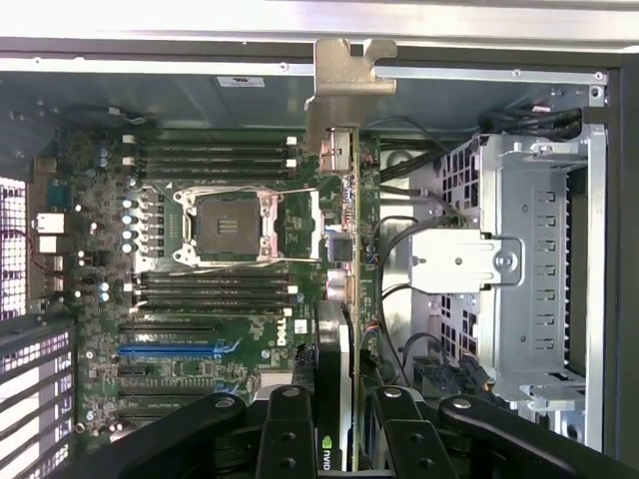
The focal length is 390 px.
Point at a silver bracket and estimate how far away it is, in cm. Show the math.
Location: (453, 259)
Edge pixels: (413, 260), (520, 260)
Apparent span = 520 - 413 = 107 px
Physical span ≈ 8.3 cm
Distance from the camera = focal length × physical span / apparent span = 390 × 8.3 / 107 = 30.3 cm
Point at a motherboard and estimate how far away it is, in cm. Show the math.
Location: (198, 243)
Edge pixels: (63, 292), (372, 288)
Apparent span = √((372 - 63)² + (292 - 288)²) = 309 px
Physical span ≈ 29.0 cm
Distance from the camera = focal length × physical span / apparent span = 390 × 29.0 / 309 = 36.6 cm
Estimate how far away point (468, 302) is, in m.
0.320
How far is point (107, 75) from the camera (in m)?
0.227
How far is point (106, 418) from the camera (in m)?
0.369
